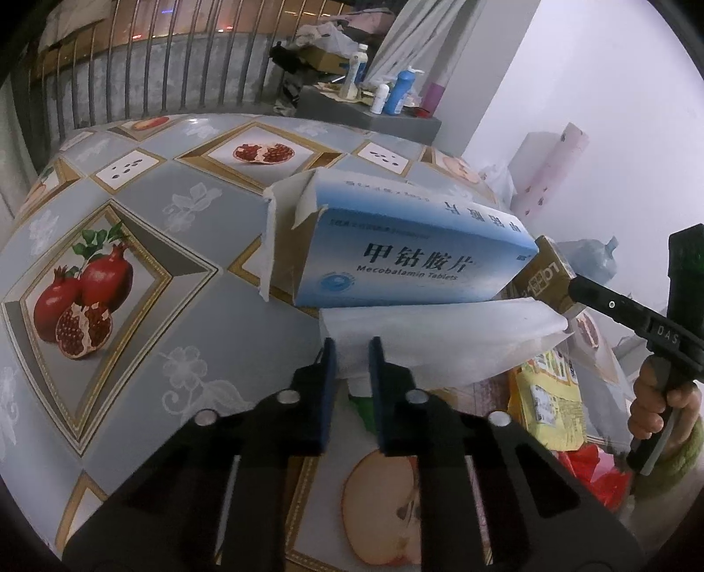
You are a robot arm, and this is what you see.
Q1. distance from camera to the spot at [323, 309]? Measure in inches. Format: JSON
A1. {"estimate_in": 5.0}

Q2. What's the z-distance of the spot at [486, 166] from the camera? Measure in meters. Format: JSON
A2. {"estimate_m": 1.299}

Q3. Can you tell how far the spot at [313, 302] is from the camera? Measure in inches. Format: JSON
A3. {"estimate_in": 5.5}

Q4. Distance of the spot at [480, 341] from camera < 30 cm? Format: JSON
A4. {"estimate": true}

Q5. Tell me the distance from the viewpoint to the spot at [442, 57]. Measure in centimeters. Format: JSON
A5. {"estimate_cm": 98.6}

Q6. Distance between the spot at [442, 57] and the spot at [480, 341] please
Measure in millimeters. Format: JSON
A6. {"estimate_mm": 1508}

